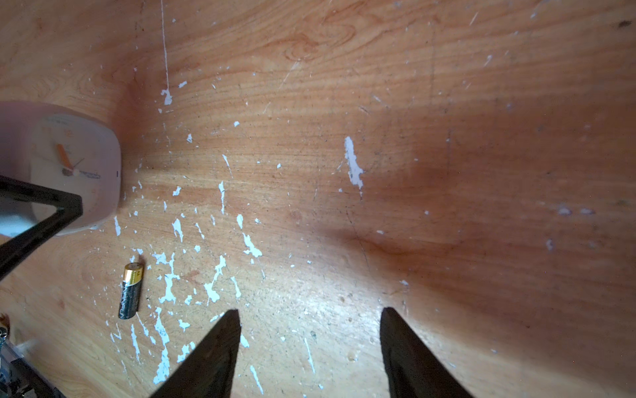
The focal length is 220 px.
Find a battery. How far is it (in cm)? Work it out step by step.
Location: (133, 270)
Edge pixels: (127, 318), (134, 262)
Span in pixels = √((134 − 127)² + (318 − 262)²) = 56 px
Actual span ≈ 5.2 cm
Distance from the camera = focal length × actual span ÷ span in pixels = 220 × 5.2 ÷ 56 = 20.4 cm
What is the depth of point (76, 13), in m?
0.263
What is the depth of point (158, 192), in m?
0.207
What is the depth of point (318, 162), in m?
0.141
